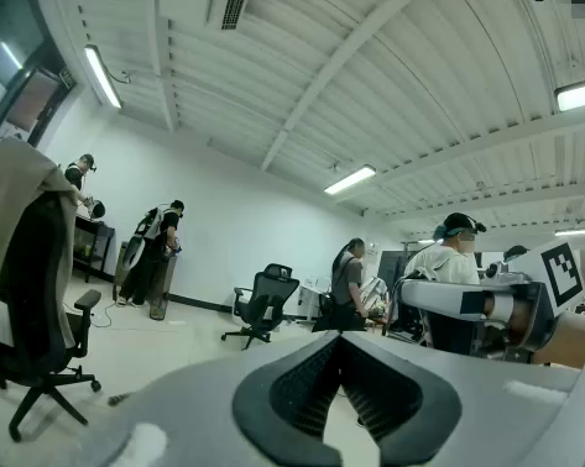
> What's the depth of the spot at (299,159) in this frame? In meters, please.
3.232 m
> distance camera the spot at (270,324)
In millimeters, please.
1977 mm
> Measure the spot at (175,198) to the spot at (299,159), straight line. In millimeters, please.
2216 mm
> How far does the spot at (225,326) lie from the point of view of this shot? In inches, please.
97.8 in
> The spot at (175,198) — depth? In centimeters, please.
301.3 cm
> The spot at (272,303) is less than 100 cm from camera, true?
No
